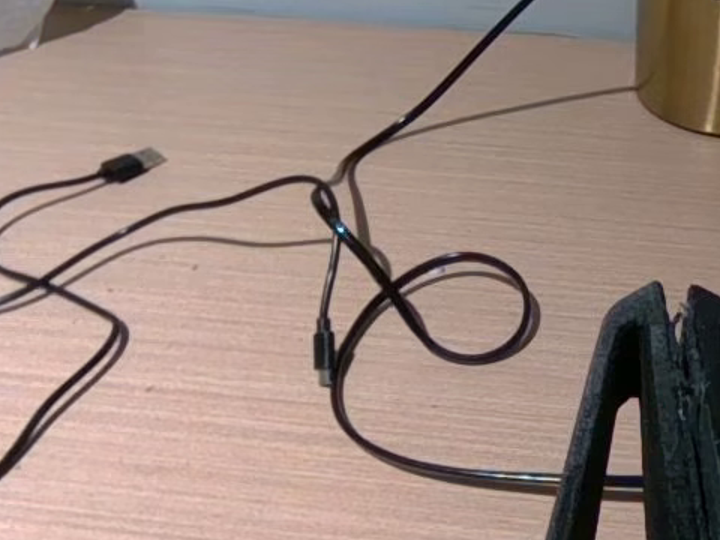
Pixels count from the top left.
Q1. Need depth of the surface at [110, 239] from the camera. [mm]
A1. about 508 millimetres

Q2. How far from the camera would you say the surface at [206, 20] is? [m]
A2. about 0.698 metres

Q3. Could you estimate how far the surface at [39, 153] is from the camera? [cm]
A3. about 58.1 centimetres

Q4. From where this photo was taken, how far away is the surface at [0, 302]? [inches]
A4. about 18.9 inches

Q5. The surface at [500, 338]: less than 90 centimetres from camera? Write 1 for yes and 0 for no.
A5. 1

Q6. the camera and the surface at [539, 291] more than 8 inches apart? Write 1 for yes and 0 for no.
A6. 1

